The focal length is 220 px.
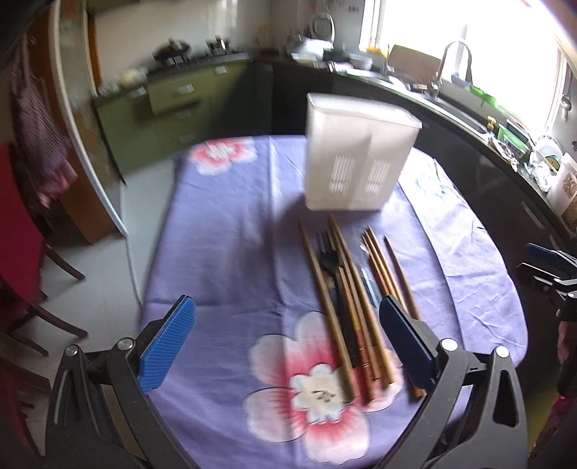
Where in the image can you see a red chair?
(18, 245)

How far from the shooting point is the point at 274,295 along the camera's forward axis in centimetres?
24.7

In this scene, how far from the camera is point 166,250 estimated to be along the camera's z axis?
27.7cm

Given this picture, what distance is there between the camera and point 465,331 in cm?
21.1

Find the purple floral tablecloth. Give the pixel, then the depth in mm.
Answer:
(224, 253), 280 mm

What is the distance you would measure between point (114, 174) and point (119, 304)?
99.1cm

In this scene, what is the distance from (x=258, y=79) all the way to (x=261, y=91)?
0.349 feet

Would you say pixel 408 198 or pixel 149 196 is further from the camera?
pixel 149 196

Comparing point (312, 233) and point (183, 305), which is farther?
point (312, 233)

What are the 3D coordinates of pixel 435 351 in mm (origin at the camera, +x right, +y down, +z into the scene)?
(56, 43, 61)

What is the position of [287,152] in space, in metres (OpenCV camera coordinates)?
(0.003, -0.176, 0.442)

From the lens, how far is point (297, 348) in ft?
0.688

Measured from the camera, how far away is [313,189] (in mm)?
302

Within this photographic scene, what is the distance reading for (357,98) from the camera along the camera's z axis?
2.933 feet

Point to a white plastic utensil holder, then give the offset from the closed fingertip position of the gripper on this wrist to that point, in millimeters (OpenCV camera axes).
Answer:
[357,159], offset (90, -133, 130)

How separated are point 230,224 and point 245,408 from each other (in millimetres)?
240

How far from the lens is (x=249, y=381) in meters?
0.185

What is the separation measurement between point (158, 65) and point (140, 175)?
0.992 metres

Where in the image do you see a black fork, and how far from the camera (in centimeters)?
(326,258), 27.9 centimeters

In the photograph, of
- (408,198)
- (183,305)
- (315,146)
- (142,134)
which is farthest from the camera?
(142,134)

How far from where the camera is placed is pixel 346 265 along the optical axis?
0.274m
